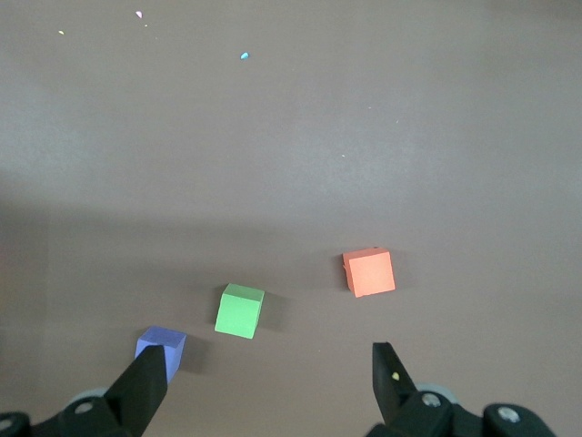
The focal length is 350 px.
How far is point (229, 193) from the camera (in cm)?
56.9
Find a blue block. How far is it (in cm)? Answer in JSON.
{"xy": [173, 340], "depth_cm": 55.2}
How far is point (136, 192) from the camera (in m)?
0.568
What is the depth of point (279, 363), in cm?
59.5
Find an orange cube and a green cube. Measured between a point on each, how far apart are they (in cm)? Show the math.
Orange cube: pixel (368, 266), depth: about 51.9 cm
Green cube: pixel (241, 302), depth: about 52.5 cm
Offset across the image: about 19.6 cm
Depth offset = 52.5 - 51.9 = 0.6 cm
Distance = sqrt(offset across the image^2 + depth offset^2) = sqrt(19.6^2 + 0.6^2) = 19.6 cm
